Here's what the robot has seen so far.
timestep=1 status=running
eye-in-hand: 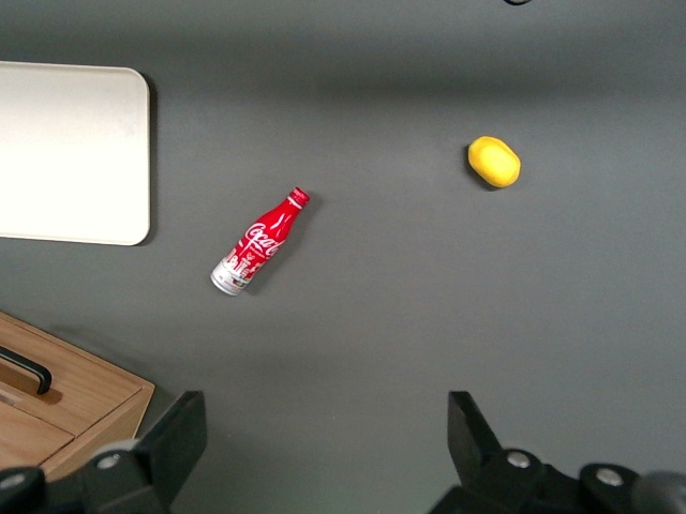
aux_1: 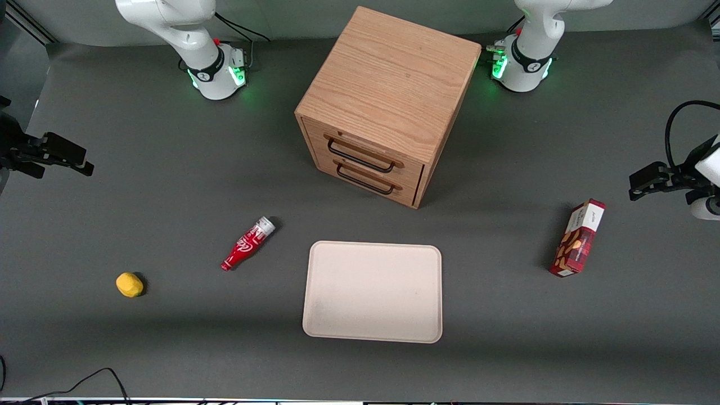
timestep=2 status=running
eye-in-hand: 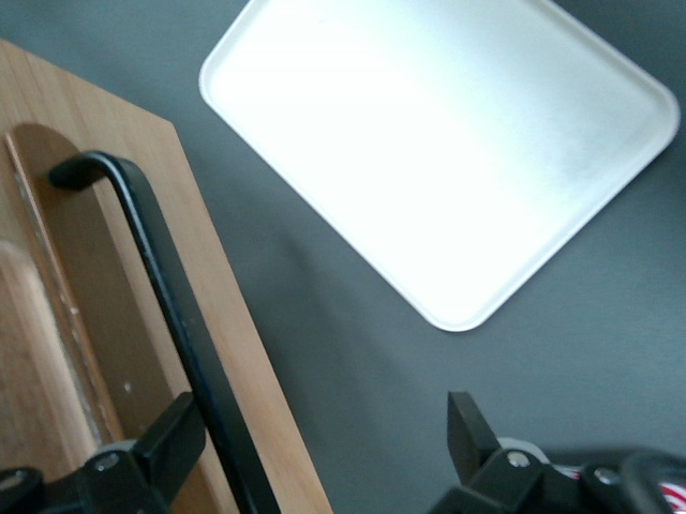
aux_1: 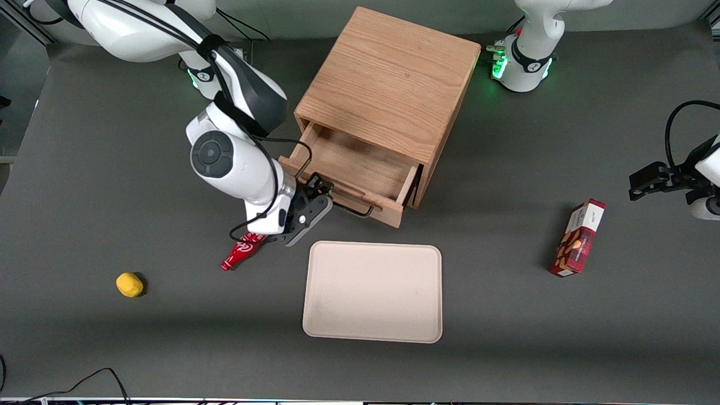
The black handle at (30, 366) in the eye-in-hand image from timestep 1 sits 56.7 cm from the camera.
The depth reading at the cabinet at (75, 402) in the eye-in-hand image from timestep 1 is 57.7 cm.
